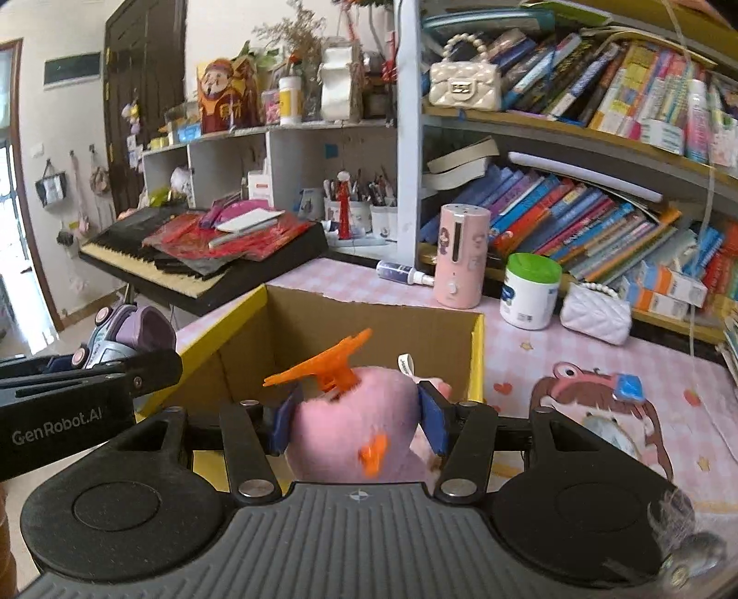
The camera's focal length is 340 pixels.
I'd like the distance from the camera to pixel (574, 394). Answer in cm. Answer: From the lens, pixel (574, 394) is about 36.7 centimetres away.
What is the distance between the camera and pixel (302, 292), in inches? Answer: In camera coordinates, pixel (302, 292) has a depth of 14.5 inches.
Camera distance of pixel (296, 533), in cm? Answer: From where the picture was taken, pixel (296, 533) is about 4.5 centimetres away.
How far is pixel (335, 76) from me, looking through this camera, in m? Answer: Pixel (335, 76) lies at roughly 0.525 metres from the camera.
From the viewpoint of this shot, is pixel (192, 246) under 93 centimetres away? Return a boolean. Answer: True
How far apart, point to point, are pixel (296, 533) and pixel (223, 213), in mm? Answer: Going straight from pixel (296, 533) to pixel (223, 213) covers 924 millimetres.
